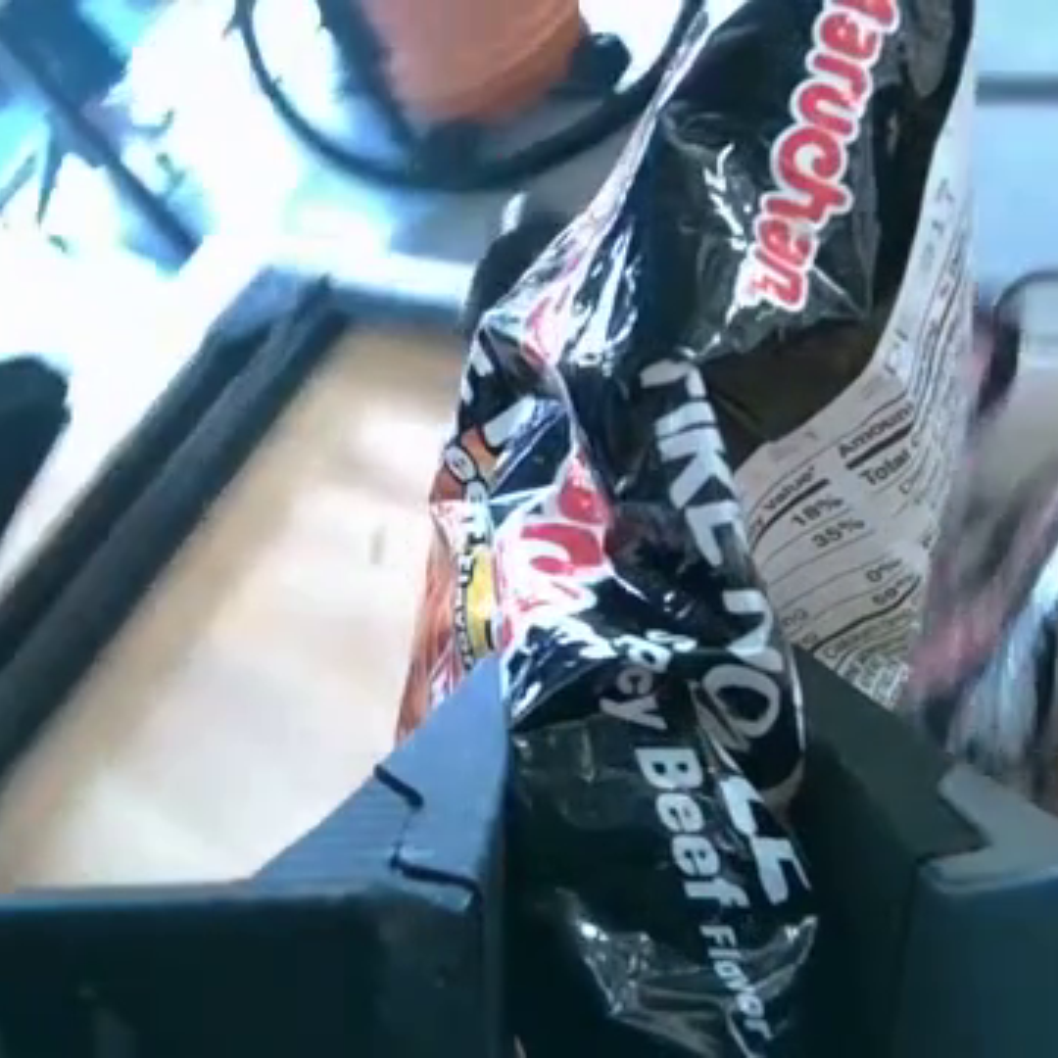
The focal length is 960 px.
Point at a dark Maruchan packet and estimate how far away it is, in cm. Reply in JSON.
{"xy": [718, 386], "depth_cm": 8.8}
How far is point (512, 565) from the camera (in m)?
0.089
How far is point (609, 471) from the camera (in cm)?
8.5
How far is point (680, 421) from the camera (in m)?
0.083
